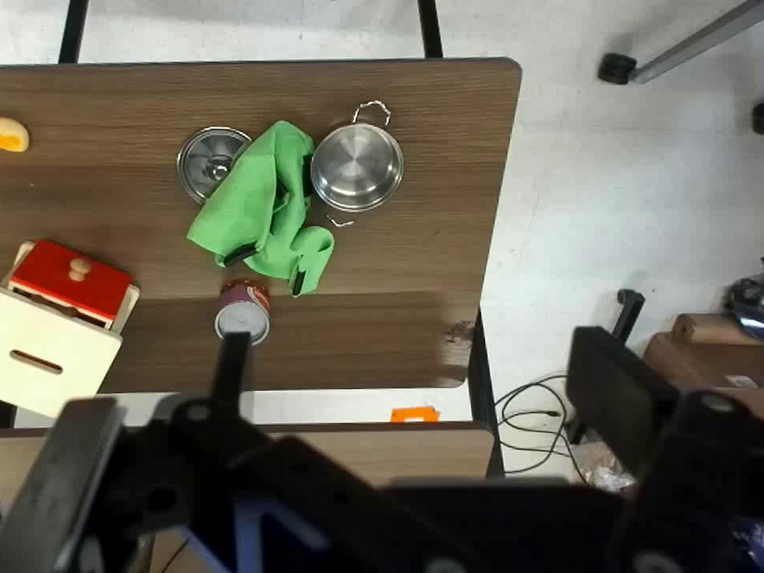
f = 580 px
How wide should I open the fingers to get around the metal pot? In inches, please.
Probably around 4.0 inches.
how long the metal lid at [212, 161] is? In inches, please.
That's around 3.3 inches.
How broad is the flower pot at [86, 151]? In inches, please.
I can't answer that: there isn't a flower pot in the photo.
